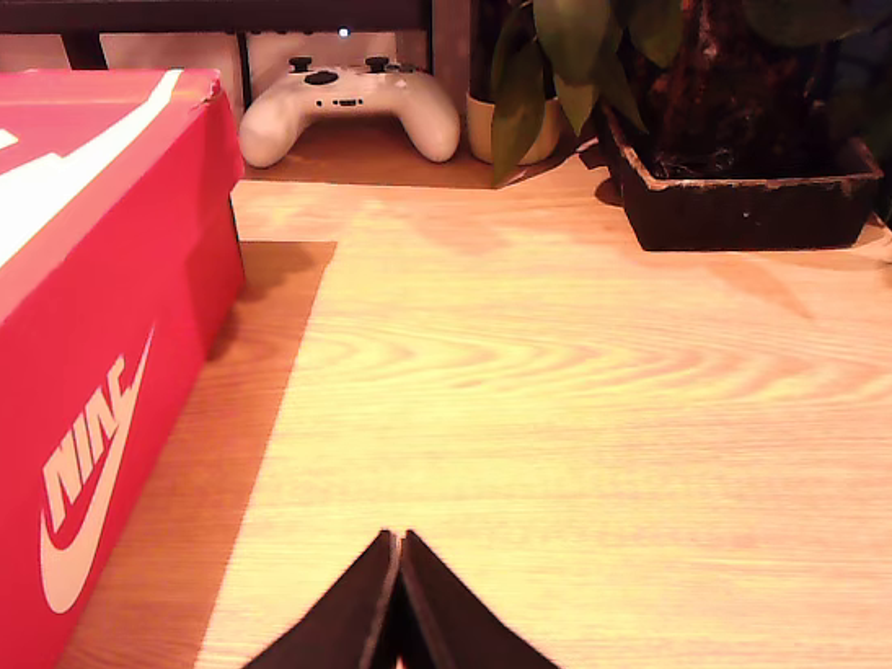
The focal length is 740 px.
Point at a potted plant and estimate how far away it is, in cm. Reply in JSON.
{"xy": [729, 150], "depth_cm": 45.1}
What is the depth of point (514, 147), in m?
0.480
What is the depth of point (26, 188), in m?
0.268
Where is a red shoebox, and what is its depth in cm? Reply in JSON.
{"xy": [48, 265], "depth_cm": 22.1}
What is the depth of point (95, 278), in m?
0.242
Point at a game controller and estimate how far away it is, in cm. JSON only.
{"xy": [406, 93], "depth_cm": 52.4}
